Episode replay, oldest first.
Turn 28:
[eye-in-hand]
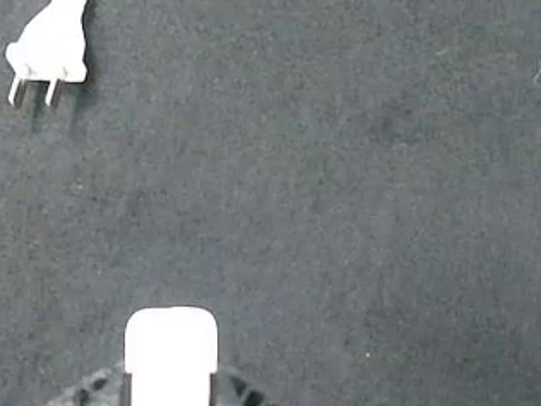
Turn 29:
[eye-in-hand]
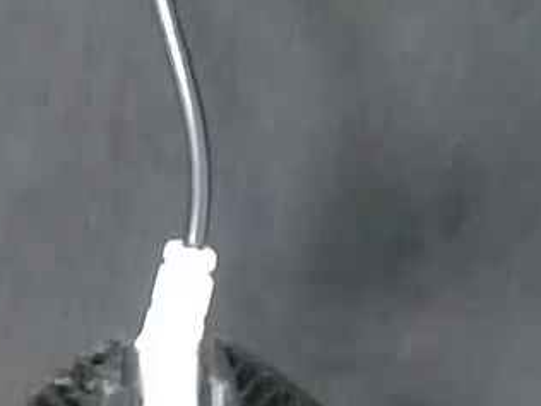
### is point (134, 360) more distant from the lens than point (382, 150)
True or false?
false

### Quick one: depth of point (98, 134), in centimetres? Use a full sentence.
Seen from the camera, point (98, 134) lies at a depth of 15.6 centimeters.

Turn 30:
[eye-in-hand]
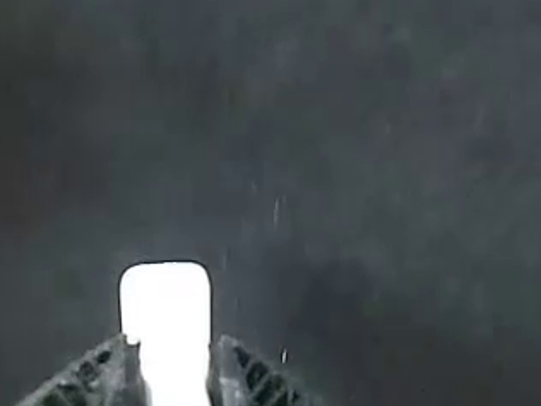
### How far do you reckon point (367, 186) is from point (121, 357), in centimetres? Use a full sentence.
A straight line from point (367, 186) to point (121, 357) would be 7.5 centimeters long.

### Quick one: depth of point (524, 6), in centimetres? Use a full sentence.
By my estimate, point (524, 6) is 17.6 centimeters from the camera.

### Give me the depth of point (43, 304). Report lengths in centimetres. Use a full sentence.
In this image, the depth of point (43, 304) is roughly 17.0 centimeters.

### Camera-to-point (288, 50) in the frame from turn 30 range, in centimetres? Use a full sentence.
From where the picture was taken, point (288, 50) in the frame from turn 30 is about 17.3 centimeters away.

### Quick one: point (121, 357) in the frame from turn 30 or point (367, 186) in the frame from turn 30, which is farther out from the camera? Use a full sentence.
When point (367, 186) in the frame from turn 30 and point (121, 357) in the frame from turn 30 are compared by camera distance, the farther is point (367, 186) in the frame from turn 30.

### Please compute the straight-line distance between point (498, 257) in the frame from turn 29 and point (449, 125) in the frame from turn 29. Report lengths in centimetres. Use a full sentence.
The estimated distance from point (449, 125) in the frame from turn 29 to point (498, 257) in the frame from turn 29 is 3.3 centimeters.

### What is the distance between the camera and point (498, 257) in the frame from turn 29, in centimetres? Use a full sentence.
Relative to the camera, point (498, 257) in the frame from turn 29 sits at a depth of 17.0 centimeters.

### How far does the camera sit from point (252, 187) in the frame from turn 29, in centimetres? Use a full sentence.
Point (252, 187) in the frame from turn 29 sits 16.2 centimeters from the camera.

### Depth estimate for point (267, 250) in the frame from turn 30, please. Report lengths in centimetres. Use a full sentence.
From the lens, point (267, 250) in the frame from turn 30 is about 17.3 centimeters away.

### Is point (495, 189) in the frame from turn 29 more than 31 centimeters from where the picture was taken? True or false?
false

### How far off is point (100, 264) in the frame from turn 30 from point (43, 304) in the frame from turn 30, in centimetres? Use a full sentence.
The direct distance between point (43, 304) in the frame from turn 30 and point (100, 264) in the frame from turn 30 works out to 1.6 centimeters.

